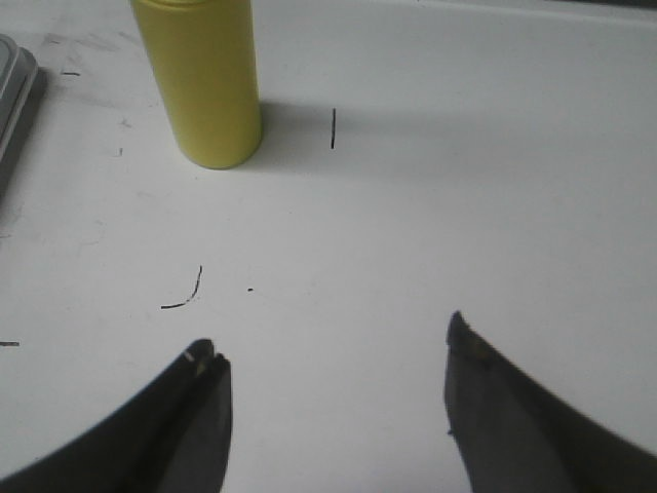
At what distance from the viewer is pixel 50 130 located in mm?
374

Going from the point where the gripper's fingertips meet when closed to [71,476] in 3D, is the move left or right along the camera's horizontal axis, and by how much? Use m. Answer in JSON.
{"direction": "left", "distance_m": 0.035}

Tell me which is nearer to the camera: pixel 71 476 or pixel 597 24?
pixel 71 476

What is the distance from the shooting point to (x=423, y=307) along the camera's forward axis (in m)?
0.334

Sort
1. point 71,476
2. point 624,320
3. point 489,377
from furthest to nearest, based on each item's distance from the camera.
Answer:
point 624,320 → point 489,377 → point 71,476

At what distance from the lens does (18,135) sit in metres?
0.370

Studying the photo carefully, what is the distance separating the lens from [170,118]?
0.335m

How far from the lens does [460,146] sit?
1.297ft

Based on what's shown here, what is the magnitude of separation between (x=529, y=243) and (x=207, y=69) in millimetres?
245

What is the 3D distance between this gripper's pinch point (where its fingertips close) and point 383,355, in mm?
209

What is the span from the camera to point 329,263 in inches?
13.55

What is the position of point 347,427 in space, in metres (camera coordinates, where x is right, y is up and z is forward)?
(0.013, -0.113, 0.298)

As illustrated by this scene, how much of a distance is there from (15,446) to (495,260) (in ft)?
1.035

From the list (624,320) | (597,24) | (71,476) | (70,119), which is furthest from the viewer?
(597,24)

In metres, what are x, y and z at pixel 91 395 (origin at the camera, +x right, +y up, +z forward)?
(-0.136, -0.094, 0.298)

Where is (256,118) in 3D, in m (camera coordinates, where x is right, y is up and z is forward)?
(-0.049, 0.081, 0.355)

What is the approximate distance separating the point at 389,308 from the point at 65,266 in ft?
0.698

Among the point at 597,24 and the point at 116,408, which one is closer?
the point at 116,408

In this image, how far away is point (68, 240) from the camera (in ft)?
1.109

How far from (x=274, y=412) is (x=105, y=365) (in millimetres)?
106

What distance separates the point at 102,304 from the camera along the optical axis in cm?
32.1

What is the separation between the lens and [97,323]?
0.316 meters

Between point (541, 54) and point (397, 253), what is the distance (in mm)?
237

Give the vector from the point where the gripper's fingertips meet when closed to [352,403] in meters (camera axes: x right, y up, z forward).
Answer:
(0.013, -0.069, 0.188)

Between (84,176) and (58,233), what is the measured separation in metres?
0.046

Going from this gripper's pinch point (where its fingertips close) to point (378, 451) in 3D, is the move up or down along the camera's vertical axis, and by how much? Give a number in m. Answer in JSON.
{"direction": "down", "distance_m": 0.093}

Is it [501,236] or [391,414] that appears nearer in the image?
[391,414]
